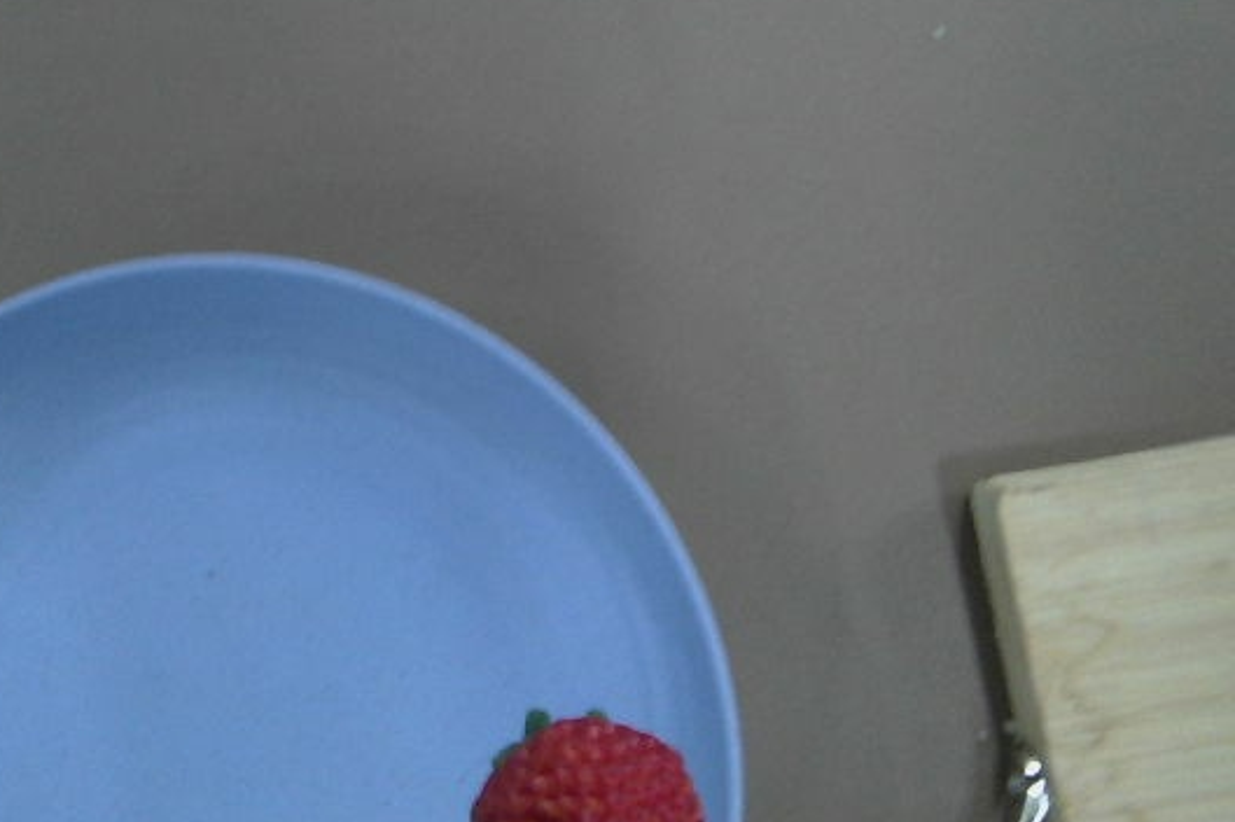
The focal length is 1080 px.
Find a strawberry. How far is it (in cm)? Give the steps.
Location: (594, 799)
Opposite edges: (479, 796), (696, 796)
Size in the image = 696 - 479 = 217 px
Physical size ≈ 2.7 cm
Depth = focal length · physical size / size in the image = 1080 · 2.7 / 217 = 13.4 cm
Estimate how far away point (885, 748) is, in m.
0.253
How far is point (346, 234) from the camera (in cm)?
26.6
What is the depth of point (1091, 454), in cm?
25.4
